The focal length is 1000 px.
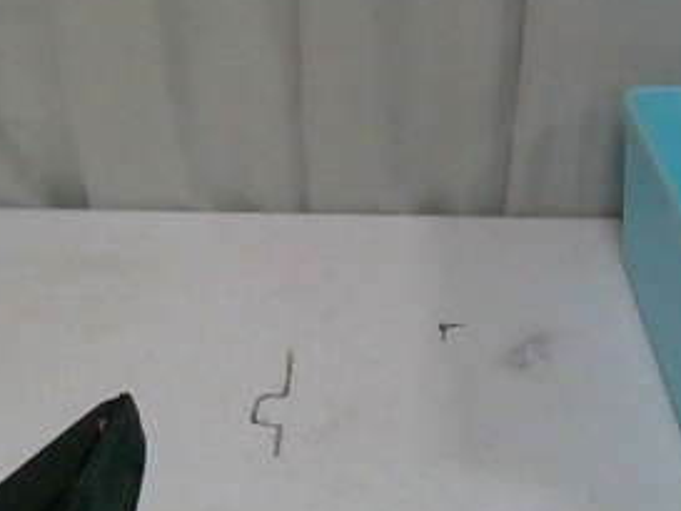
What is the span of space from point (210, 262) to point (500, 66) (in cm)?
20.0

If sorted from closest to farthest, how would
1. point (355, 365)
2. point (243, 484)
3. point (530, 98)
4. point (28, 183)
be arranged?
point (243, 484)
point (355, 365)
point (530, 98)
point (28, 183)

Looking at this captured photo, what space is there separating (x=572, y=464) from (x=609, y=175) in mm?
205

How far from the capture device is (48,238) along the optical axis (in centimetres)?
61.6

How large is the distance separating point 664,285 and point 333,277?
190 millimetres

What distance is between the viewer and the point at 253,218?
2.046ft

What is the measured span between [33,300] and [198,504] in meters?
0.18

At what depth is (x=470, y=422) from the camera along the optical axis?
0.47 m

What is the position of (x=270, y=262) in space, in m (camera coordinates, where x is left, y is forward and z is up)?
(0.039, 0.583, -0.004)

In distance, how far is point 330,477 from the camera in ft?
1.48

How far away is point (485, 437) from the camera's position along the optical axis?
464 mm

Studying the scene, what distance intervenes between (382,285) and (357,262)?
0.082 ft

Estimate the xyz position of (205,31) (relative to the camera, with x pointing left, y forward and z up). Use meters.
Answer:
(0.073, 0.546, 0.123)

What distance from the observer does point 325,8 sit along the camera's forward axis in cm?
52.5

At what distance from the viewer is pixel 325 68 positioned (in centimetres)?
55.0

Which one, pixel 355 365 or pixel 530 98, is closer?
pixel 355 365

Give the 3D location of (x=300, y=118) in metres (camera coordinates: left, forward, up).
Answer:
(0.022, 0.579, 0.080)

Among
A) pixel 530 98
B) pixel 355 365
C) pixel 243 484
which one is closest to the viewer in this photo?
pixel 243 484

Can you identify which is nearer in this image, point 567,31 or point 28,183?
point 567,31

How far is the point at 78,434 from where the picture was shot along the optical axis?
94 mm

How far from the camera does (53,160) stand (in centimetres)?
62.2

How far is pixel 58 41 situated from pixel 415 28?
19.3 cm

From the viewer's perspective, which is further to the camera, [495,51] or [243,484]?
[495,51]
